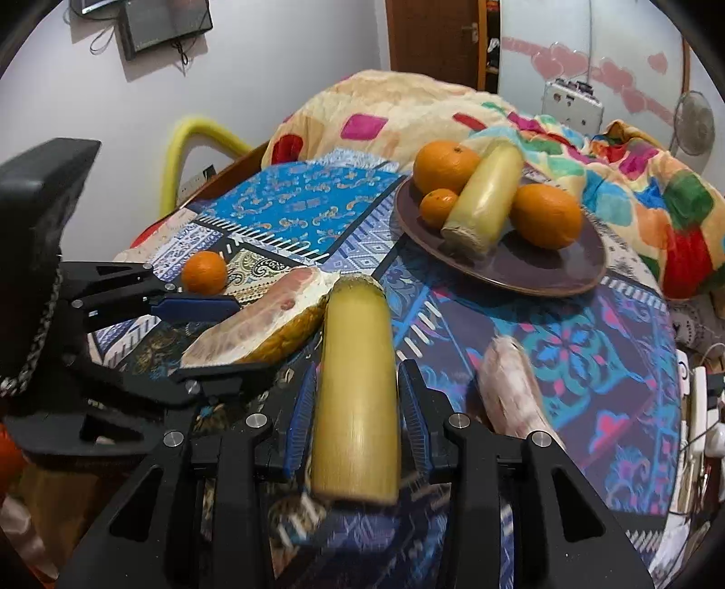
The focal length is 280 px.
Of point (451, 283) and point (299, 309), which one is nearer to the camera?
point (299, 309)

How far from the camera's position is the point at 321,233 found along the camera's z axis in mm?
233

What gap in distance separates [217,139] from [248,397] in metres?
1.362

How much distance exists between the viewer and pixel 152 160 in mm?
819

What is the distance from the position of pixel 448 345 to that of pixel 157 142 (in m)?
1.276

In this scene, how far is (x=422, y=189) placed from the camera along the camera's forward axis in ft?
0.737

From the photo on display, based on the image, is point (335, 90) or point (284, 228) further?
point (335, 90)

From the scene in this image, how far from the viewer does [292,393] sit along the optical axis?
0.300 feet

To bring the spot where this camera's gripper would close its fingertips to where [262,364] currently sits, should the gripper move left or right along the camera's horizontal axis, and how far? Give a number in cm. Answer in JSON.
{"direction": "left", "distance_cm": 4.7}

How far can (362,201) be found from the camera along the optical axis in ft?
0.849

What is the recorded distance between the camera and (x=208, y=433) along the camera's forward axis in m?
0.126

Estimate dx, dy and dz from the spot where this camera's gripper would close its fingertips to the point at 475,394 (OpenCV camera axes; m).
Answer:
(0.062, 0.013, 0.002)

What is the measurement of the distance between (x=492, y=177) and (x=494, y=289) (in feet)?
0.264

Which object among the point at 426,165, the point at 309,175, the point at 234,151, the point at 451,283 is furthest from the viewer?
the point at 234,151

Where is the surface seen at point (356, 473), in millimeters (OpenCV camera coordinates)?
(1, 60, 84)

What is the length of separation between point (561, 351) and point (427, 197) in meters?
0.148

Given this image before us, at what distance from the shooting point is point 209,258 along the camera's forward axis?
18.6cm

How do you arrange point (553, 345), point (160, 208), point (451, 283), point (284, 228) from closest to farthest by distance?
point (553, 345)
point (451, 283)
point (284, 228)
point (160, 208)

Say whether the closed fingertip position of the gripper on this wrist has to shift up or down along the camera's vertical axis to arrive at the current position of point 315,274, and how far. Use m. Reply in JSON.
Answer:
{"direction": "up", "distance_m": 0.053}

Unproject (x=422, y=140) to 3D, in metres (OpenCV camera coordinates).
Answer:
(0.126, -0.295, 0.446)

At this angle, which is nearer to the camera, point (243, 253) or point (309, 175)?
point (243, 253)

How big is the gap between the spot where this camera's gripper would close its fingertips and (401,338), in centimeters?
4.2

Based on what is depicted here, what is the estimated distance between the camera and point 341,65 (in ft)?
5.110

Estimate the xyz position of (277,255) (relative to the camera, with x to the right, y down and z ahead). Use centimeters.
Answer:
(-6.2, -3.7, 22.0)

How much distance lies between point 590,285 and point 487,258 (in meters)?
0.081

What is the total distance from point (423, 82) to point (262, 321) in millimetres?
902

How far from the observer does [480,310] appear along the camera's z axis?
6.52 inches
